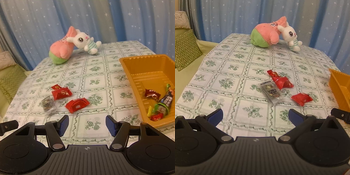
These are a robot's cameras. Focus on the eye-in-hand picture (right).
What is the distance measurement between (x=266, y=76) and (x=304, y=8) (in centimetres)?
65.6

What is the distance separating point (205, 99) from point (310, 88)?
364 mm

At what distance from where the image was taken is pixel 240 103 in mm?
268

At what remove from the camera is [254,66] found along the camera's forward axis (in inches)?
15.44

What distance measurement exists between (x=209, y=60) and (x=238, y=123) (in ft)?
0.990

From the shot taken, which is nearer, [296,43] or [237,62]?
[237,62]

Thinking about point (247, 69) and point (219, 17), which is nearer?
point (247, 69)

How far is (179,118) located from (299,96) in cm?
29.1

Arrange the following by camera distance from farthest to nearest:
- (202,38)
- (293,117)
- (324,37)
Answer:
1. (202,38)
2. (324,37)
3. (293,117)

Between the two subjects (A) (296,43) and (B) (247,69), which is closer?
(B) (247,69)

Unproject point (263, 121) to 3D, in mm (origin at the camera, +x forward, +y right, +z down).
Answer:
(243, 4, 84)

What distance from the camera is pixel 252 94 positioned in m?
0.296

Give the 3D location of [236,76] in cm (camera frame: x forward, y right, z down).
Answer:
(34.0, -8.9, -4.0)

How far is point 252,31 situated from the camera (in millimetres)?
486

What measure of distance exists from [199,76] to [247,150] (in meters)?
0.345

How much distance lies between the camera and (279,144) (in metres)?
0.056

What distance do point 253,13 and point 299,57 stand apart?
1.973ft

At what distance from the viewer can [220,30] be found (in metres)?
0.910

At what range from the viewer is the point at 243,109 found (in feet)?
0.841

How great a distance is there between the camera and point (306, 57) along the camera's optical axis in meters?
0.540

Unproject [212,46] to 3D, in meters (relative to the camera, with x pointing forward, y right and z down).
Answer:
(0.919, -0.525, -0.444)

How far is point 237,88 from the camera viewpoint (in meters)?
0.301

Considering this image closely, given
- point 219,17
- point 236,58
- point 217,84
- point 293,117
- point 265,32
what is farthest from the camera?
point 219,17
